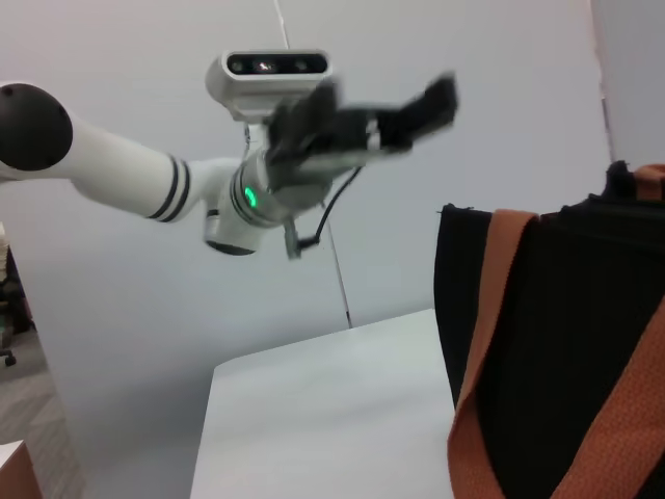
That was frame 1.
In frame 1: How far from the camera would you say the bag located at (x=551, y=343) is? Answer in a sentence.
The range from the camera to the bag located at (x=551, y=343) is 28.3 centimeters.
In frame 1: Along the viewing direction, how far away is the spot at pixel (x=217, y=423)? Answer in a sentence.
The camera sees the spot at pixel (x=217, y=423) at a depth of 62.3 centimeters.
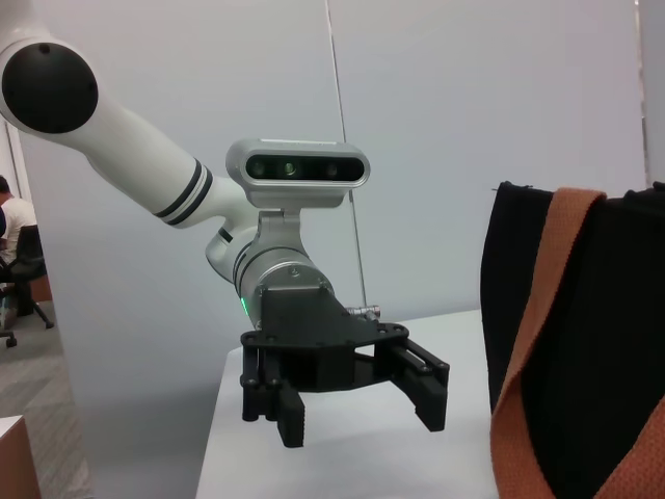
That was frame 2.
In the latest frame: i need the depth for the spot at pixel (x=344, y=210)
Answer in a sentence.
The image puts the spot at pixel (x=344, y=210) at a depth of 83.6 centimeters.
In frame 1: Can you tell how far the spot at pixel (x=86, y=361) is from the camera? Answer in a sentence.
From the lens, the spot at pixel (x=86, y=361) is about 82.2 centimeters away.
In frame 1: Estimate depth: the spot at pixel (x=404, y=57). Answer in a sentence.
The distance from the camera to the spot at pixel (x=404, y=57) is 82.5 centimeters.
